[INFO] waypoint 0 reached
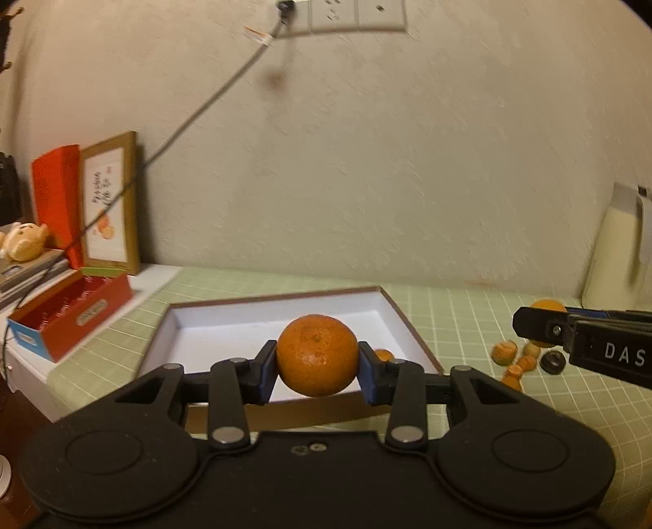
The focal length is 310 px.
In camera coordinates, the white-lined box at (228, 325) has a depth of 449 mm.
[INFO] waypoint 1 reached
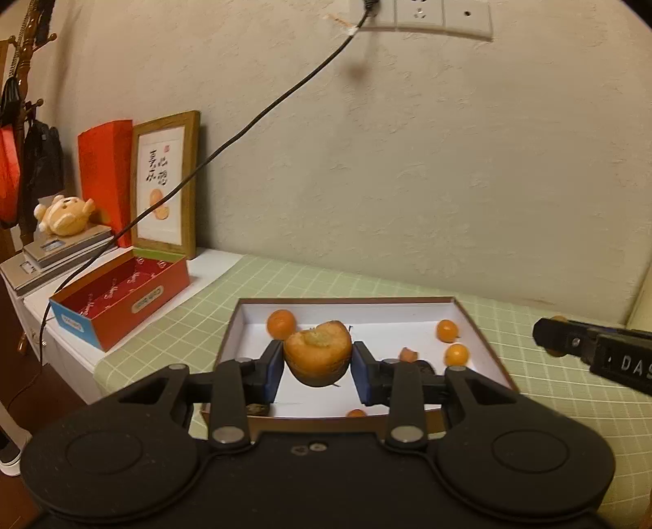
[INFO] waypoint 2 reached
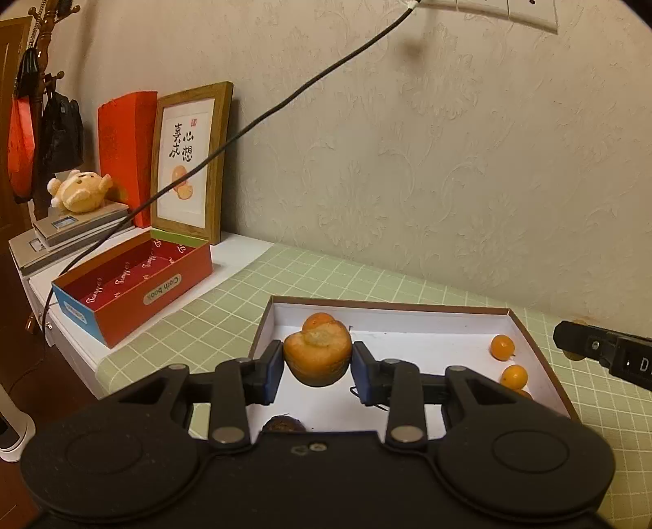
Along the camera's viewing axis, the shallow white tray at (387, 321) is 381 mm out.
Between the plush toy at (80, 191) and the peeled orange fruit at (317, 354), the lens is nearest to the peeled orange fruit.
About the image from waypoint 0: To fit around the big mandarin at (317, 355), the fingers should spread 38 mm.
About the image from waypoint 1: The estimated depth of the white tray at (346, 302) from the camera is 444 mm.
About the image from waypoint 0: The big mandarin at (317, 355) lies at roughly 127 mm from the camera.
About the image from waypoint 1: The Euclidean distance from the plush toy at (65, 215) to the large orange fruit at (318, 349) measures 879 mm.
